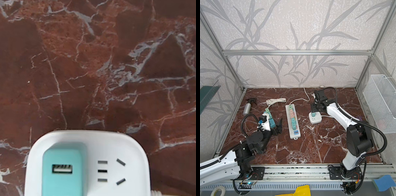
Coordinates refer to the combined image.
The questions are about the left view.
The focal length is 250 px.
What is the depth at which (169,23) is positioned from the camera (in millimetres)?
242

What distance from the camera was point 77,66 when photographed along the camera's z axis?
0.237 metres

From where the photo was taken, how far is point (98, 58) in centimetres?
23.8

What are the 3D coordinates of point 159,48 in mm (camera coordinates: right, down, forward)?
(56, -44, 240)

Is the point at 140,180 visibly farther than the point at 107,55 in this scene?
No

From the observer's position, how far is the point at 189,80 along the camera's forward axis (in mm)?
237

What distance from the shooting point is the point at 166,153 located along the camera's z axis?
23.2cm

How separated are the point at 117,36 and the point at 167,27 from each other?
0.154ft

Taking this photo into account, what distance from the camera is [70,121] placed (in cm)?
23.3

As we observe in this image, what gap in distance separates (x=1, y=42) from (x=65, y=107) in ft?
0.291

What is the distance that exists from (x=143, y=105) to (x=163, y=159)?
4.7 centimetres

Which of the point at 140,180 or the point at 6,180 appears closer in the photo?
the point at 140,180

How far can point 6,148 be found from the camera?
9.04 inches

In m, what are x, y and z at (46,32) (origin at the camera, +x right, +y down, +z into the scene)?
(-0.052, -0.061, 0.239)

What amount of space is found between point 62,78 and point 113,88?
1.94 inches

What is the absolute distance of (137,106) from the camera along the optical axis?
0.770 feet
